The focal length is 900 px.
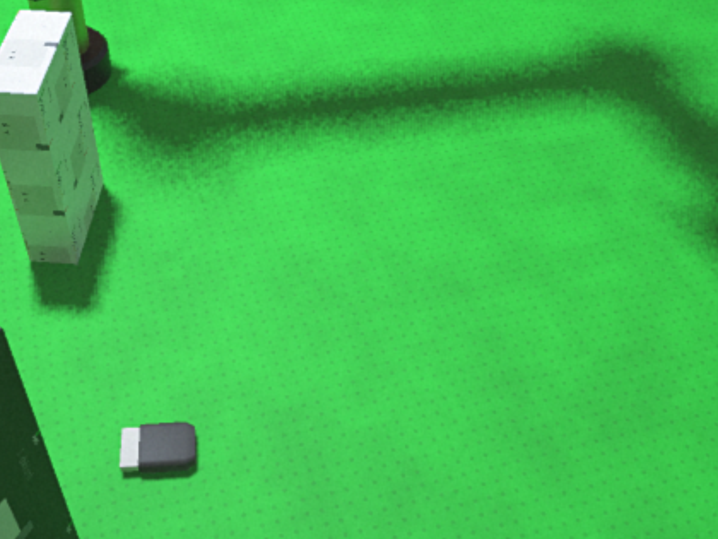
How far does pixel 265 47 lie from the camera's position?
89.7cm

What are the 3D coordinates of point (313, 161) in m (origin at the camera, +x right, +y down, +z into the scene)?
(-0.040, -0.095, 0.790)

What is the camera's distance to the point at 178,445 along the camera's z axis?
586 mm

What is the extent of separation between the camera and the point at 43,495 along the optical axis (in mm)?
473

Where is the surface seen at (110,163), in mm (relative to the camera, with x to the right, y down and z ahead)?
(-216, -92, 772)

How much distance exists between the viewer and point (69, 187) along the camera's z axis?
0.657 m

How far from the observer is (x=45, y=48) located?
0.600 metres

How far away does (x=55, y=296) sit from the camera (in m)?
0.673

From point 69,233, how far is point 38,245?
3.1 centimetres

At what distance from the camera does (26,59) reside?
592 millimetres

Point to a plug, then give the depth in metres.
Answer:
[158,447], 0.584 metres

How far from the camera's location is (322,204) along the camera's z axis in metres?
0.756
